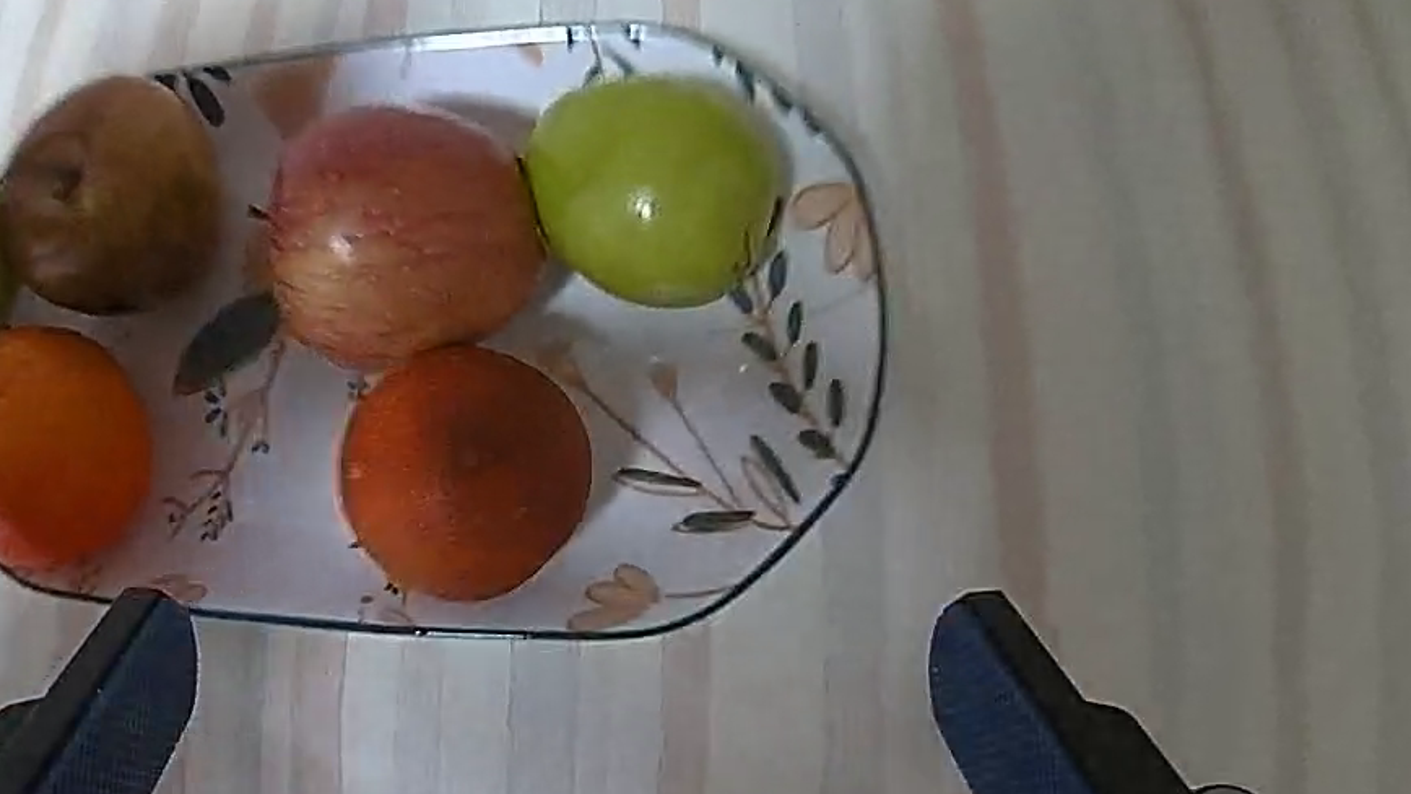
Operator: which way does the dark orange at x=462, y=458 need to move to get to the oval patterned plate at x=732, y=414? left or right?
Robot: right
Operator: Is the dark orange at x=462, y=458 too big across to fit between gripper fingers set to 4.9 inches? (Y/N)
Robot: N
